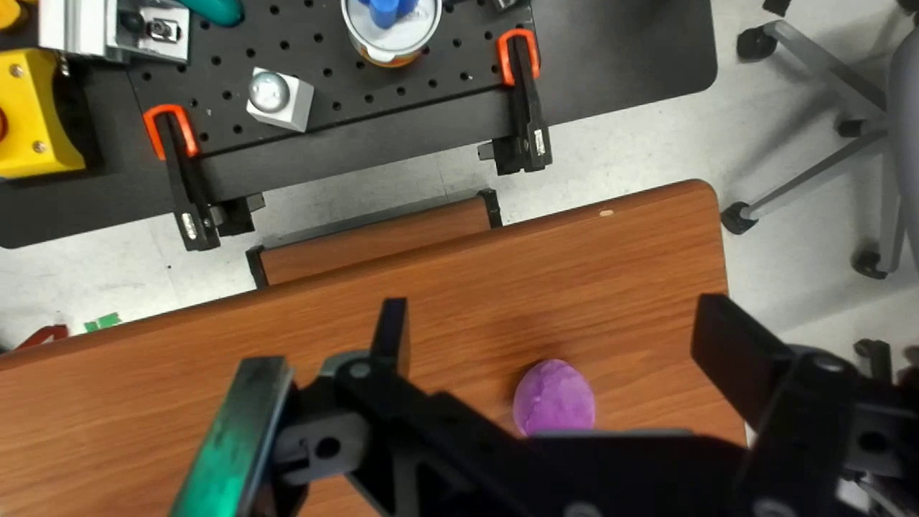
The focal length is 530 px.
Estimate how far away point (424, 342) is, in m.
0.42
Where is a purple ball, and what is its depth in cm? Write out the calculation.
Position in the image: (553, 397)
Opposite edges: (513, 400), (593, 392)
Size in the image = √((593 − 513)² + (400 − 392)²) = 80 px
True size ≈ 6.5 cm
Depth = focal length × true size / size in the image = 530 × 6.5 / 80 = 43.1 cm
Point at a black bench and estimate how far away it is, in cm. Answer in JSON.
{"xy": [624, 57], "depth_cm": 42.8}
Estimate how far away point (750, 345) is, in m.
0.13
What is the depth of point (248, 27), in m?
0.38
